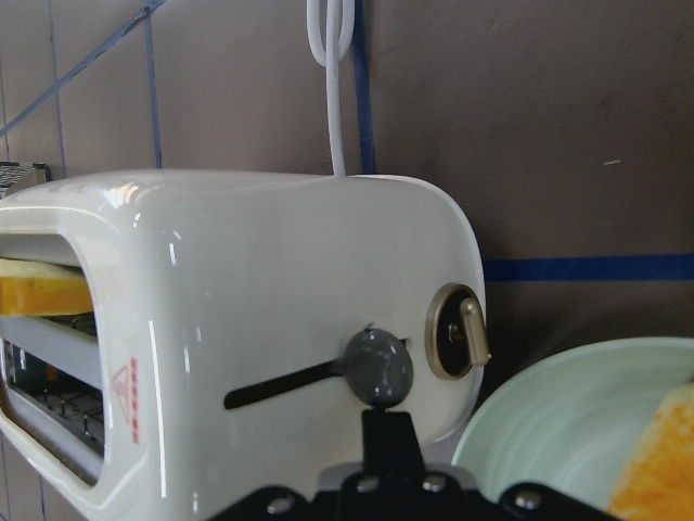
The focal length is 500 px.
- What's the z-distance of the grey lever knob near (378, 368) from the camera?
- 6.4 inches.
- How far is pixel (399, 169) away from the grey lever knob near (378, 368)?
- 5.4 inches.
- Taking 10 inches as the threshold, is pixel (41, 246) beyond it from the camera?
- No.
- Based on this photo, what's the distance between pixel (305, 113) and pixel (225, 313)?
- 8.2 inches.
- Guess how far pixel (248, 90) is from the lens.
- 13.9 inches.
